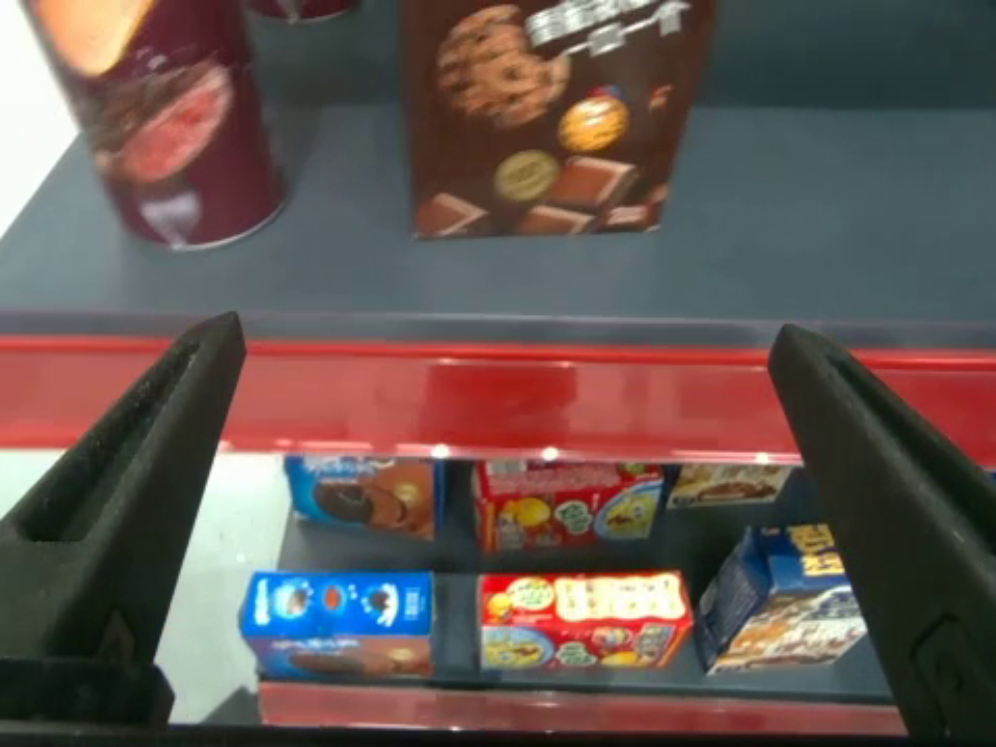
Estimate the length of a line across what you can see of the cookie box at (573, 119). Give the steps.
Physical size: about 8.6 cm
Edges: (407, 119), (687, 119)
Apparent size = 687 - 407 = 280 px
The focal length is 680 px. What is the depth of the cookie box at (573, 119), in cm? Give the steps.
Depth = focal length * physical size / apparent size = 680 * 8.6 / 280 = 20.9 cm
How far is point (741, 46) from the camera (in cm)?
33.1
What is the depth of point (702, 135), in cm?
27.9
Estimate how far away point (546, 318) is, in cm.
21.3
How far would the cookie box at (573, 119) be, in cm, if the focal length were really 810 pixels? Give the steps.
Depth = focal length * physical size / apparent size = 810 * 8.6 / 280 = 24.9 cm
